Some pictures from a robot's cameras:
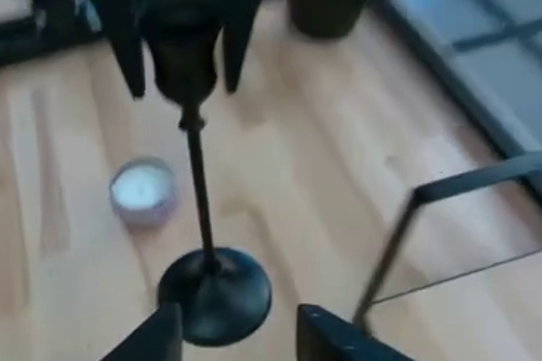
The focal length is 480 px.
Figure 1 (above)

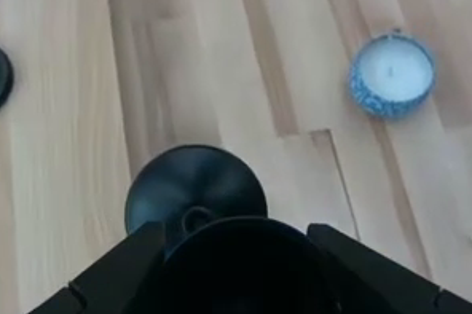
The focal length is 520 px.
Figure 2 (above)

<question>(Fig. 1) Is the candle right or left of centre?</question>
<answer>left</answer>
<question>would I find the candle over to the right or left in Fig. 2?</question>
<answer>right</answer>
